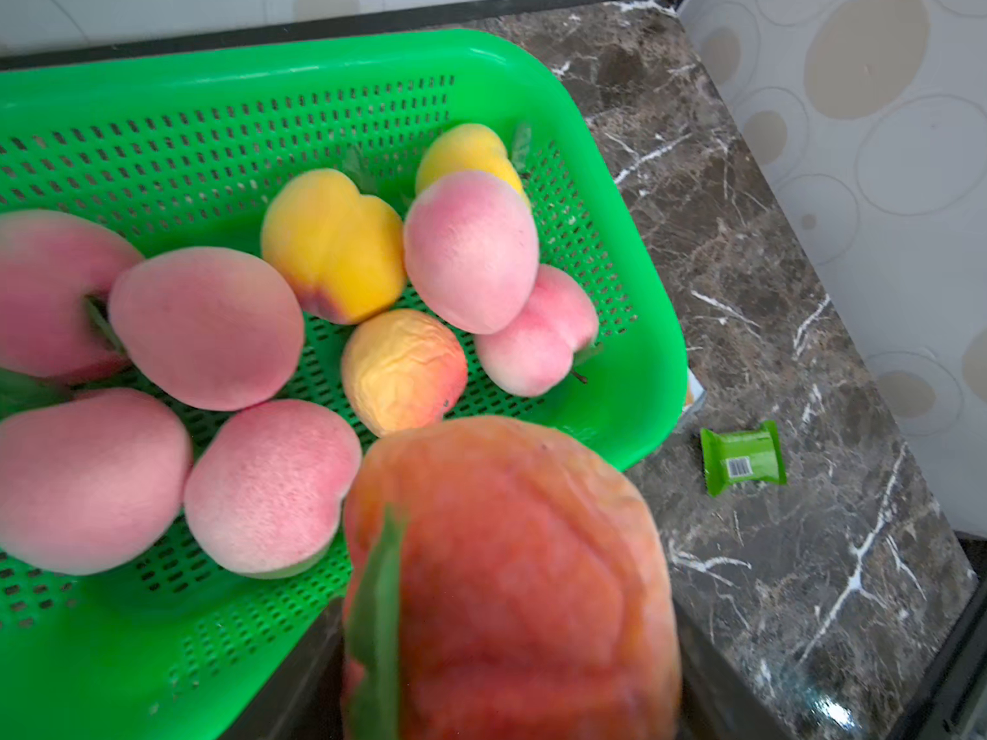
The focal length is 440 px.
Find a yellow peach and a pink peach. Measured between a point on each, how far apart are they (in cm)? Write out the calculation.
Yellow peach: pixel (330, 228), depth: about 23.5 cm
Pink peach: pixel (468, 231), depth: about 21.6 cm
Offset in the image plane: about 7.6 cm
Depth offset = 23.5 - 21.6 = 1.9 cm
Total distance = sqrt(offset in the image plane^2 + depth offset^2) = sqrt(7.6^2 + 1.9^2) = 7.8 cm
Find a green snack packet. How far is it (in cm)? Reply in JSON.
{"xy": [741, 456], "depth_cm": 37.5}
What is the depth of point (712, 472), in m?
0.373
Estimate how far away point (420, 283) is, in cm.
23.3
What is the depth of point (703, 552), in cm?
36.1
